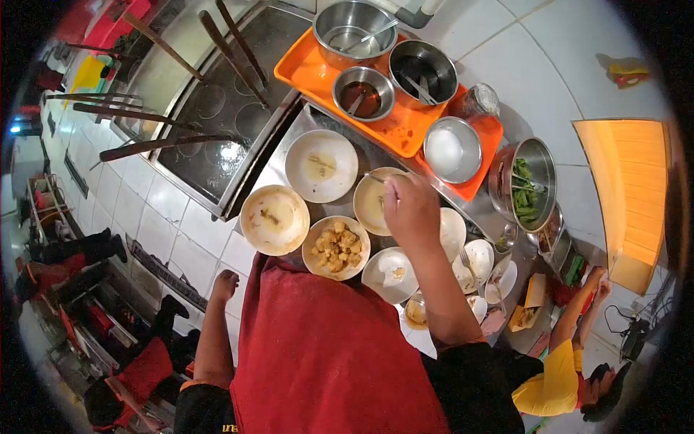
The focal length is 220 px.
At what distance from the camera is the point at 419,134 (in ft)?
1.391

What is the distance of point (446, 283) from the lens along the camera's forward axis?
12.54 inches

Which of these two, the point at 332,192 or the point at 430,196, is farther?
the point at 332,192

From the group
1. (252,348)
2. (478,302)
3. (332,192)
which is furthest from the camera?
(478,302)

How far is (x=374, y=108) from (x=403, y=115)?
7.2 cm

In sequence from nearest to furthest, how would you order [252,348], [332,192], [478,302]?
[252,348]
[332,192]
[478,302]

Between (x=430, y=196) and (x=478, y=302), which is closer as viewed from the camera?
(x=430, y=196)

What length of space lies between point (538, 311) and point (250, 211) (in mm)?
1274

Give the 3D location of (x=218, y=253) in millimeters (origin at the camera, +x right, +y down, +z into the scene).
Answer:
(-848, 239, 1350)

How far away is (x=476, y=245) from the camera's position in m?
0.590

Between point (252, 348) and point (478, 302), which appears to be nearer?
point (252, 348)

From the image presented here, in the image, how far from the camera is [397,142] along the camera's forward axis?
0.419 meters

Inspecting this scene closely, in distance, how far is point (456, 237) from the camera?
546 mm

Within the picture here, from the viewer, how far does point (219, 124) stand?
486 millimetres

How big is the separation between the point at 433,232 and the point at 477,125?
1.081 feet

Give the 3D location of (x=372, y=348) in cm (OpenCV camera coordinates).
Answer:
(3.9, 16.9, 25.2)

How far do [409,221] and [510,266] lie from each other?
0.569m

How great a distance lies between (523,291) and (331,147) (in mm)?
947

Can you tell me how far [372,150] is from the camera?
518 millimetres

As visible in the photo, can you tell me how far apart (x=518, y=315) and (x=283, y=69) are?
122.6cm

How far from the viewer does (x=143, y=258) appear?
1268 millimetres

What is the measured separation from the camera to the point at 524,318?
69.3cm

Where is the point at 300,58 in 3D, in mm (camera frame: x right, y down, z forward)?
(-88, -334, 375)
